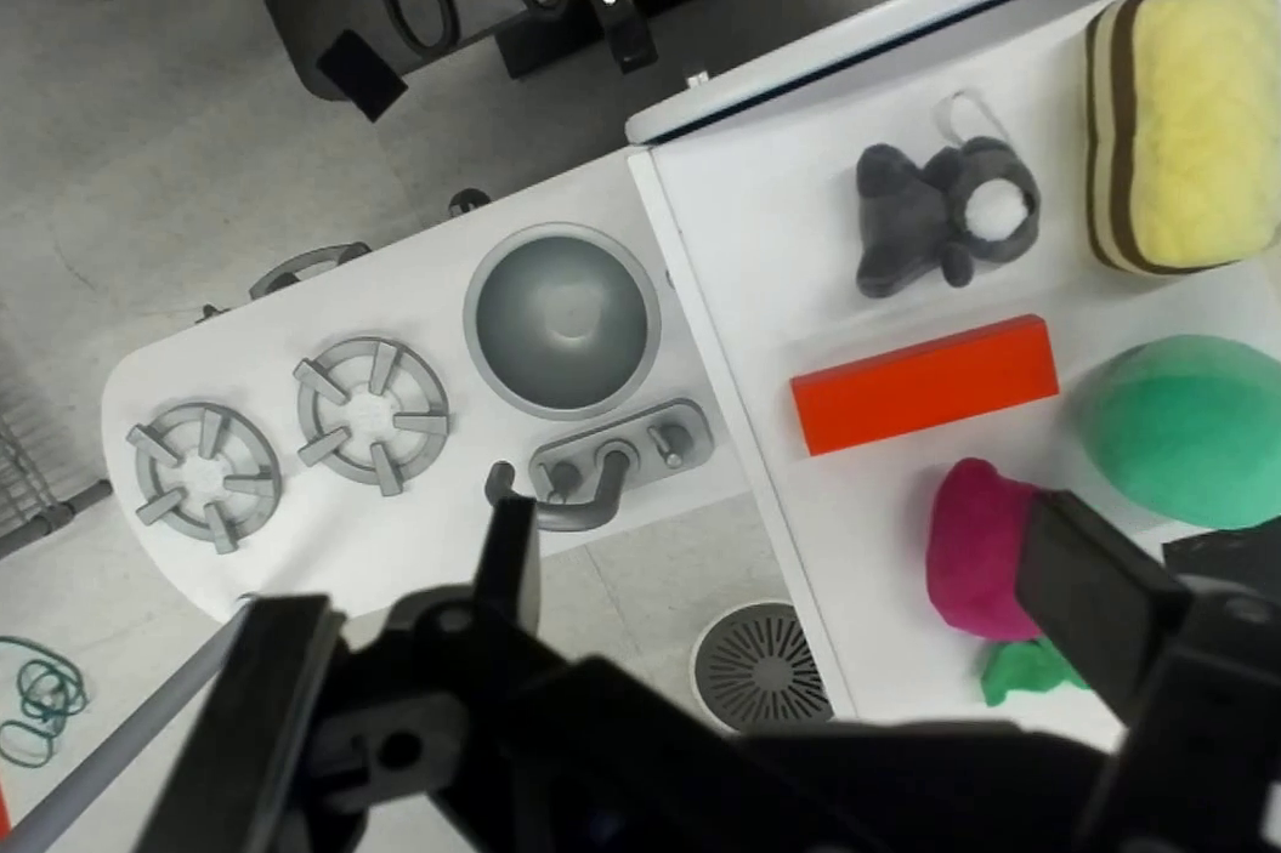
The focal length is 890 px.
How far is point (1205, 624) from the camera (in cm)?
11.3
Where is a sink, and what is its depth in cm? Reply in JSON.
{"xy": [562, 320], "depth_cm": 76.3}
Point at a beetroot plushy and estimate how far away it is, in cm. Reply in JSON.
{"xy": [976, 552], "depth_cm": 31.8}
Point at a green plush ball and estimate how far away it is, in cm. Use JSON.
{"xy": [1208, 430], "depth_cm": 28.0}
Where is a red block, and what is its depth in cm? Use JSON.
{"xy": [927, 386], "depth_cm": 32.6}
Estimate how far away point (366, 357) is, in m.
0.744
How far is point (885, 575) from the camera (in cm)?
36.2
